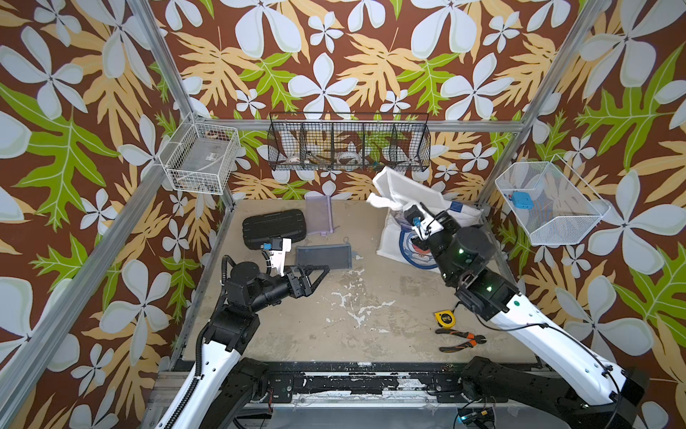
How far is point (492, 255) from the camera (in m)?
0.450
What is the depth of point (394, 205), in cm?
57.0
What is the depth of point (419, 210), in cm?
53.8
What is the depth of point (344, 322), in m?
0.883
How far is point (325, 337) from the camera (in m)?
0.855
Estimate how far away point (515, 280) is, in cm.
103.9
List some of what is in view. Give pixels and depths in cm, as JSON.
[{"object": "yellow tape measure", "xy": [445, 319], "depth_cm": 86.5}, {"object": "orange black pliers", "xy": [472, 339], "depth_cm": 84.0}]
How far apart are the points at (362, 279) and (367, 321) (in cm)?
16.0
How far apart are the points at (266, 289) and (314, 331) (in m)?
0.354
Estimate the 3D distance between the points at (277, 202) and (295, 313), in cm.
56.1
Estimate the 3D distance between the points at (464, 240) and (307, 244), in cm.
71.8
